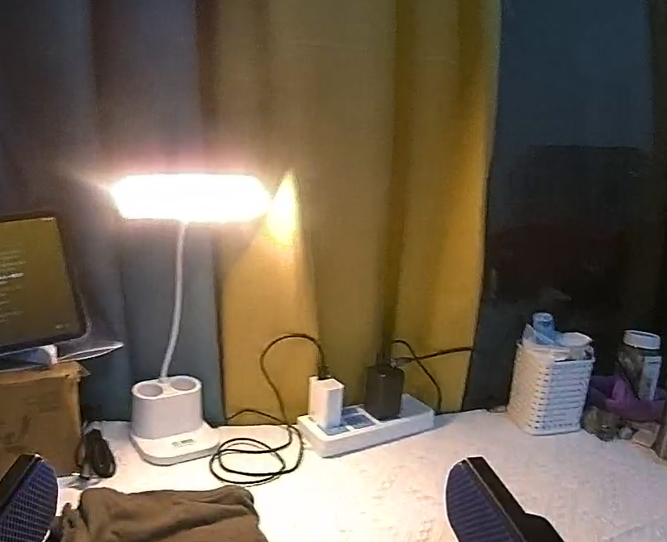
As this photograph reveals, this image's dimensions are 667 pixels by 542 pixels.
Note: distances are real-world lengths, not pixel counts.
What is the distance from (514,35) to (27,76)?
667 mm

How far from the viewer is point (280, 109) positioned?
0.518 metres

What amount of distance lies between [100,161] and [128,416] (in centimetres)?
34.2

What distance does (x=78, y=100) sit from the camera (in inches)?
18.83

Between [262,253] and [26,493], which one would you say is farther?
[262,253]

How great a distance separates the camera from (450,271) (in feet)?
2.127

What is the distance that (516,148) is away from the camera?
0.697 m

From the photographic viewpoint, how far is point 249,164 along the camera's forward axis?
539mm

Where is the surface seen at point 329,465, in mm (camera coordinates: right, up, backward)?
(0, -236, -573)

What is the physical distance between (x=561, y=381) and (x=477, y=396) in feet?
0.469

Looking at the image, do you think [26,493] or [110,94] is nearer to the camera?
[26,493]

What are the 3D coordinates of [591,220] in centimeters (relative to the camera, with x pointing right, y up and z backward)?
(44.0, 9.5, -75.8)

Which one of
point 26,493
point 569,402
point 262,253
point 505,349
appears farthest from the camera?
point 505,349

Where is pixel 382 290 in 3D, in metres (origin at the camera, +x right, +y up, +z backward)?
(0.067, -0.026, -0.676)

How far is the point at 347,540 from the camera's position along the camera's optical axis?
43.8cm

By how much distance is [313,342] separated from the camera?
0.626 meters

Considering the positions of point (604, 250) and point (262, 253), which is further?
point (604, 250)

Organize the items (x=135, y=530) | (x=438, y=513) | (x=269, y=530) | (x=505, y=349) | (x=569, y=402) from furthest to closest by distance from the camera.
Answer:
(x=505, y=349), (x=569, y=402), (x=438, y=513), (x=269, y=530), (x=135, y=530)

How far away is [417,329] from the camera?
2.272 ft

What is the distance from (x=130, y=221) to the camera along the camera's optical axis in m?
0.537

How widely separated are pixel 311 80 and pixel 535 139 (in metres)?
0.378

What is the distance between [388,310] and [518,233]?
0.242 meters

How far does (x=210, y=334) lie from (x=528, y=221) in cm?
50.0
